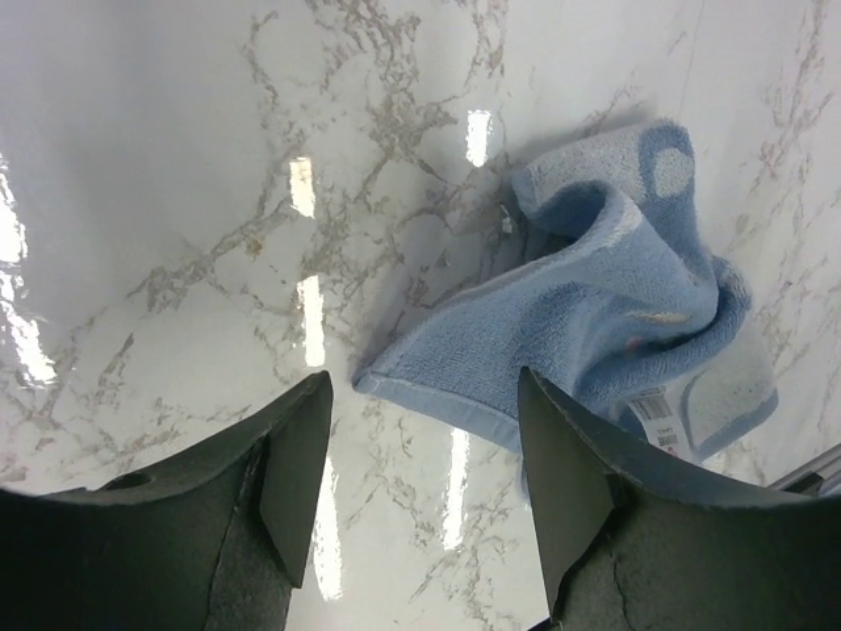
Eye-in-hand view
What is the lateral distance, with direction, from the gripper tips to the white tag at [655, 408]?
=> In the left-right direction, the white tag at [655, 408] is displaced from the claw by 0.12 m right.
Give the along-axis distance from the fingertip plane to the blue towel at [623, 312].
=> Depth-wise, along the approach, the blue towel at [623, 312] lies in front of the fingers by 0.07 m.
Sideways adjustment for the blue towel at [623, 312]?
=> Seen from the wrist camera, the blue towel at [623, 312] is offset from the fingertips by 0.09 m right.
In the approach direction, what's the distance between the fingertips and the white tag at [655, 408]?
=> Measured along the approach axis, the fingertips are short of the white tag at [655, 408] by 0.05 m.
